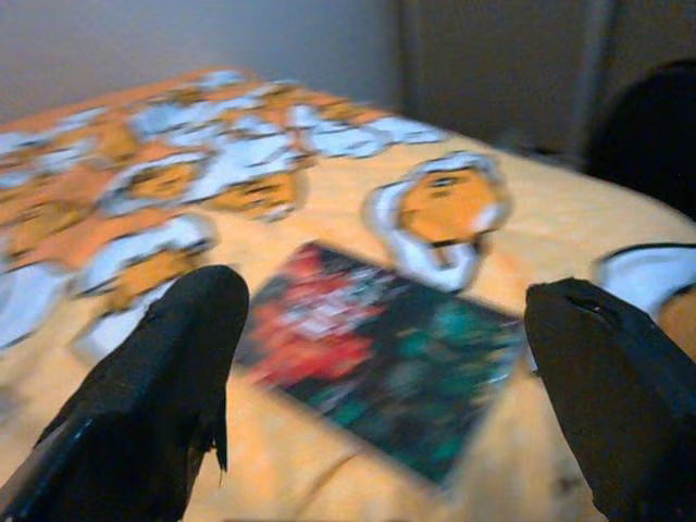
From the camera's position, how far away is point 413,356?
0.271 meters

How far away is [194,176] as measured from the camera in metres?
0.542

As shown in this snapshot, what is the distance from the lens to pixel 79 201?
0.551m

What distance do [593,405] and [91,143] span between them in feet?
2.972

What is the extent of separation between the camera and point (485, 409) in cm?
24.5

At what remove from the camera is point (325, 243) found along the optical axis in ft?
1.206

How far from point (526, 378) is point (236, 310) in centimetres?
21.2

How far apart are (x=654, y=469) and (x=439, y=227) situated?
1.016 feet

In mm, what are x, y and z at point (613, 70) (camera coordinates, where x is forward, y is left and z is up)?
(968, -576, 424)

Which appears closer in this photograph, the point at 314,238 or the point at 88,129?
the point at 314,238

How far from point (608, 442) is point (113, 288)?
380 millimetres

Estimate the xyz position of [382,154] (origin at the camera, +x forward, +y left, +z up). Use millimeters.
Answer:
(491, -35, 119)

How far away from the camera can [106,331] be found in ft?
1.071

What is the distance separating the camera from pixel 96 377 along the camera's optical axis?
6.3cm

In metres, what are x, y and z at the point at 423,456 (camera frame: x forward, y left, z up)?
(0.229, -0.037, -0.099)

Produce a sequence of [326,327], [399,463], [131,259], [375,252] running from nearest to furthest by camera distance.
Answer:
[399,463]
[326,327]
[375,252]
[131,259]

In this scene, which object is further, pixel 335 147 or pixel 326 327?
pixel 335 147

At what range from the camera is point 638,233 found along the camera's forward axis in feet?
1.151

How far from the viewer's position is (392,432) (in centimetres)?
23.9

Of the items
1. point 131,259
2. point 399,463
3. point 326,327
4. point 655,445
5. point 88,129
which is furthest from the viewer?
point 88,129

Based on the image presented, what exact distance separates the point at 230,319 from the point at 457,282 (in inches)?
9.57

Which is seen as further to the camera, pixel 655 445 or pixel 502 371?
pixel 502 371

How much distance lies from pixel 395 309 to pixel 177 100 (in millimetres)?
794
